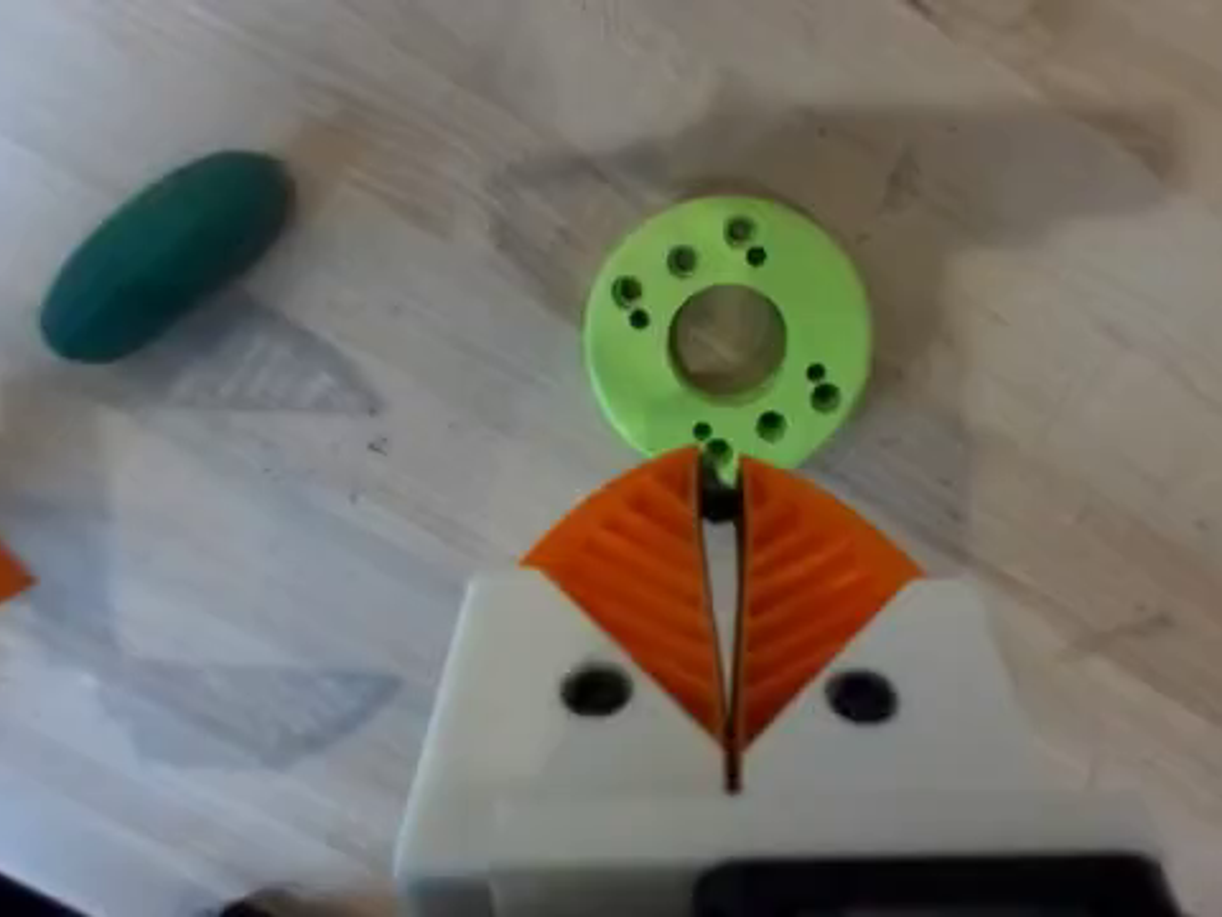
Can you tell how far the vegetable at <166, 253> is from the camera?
Roughly 26.7 cm.

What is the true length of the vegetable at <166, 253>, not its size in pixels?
It comes to about 8.8 cm.

